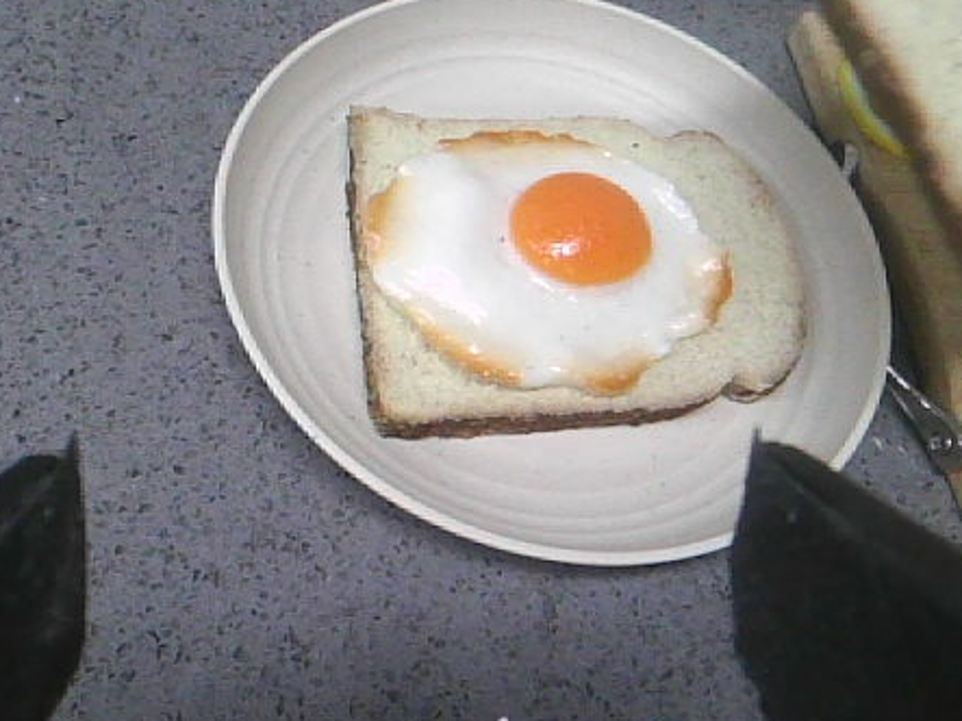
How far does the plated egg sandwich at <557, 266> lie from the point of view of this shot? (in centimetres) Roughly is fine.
30 centimetres
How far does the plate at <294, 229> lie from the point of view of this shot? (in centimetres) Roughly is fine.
32 centimetres
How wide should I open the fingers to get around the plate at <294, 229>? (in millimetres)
196 millimetres
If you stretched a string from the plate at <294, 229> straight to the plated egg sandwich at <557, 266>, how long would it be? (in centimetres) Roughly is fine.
8 centimetres
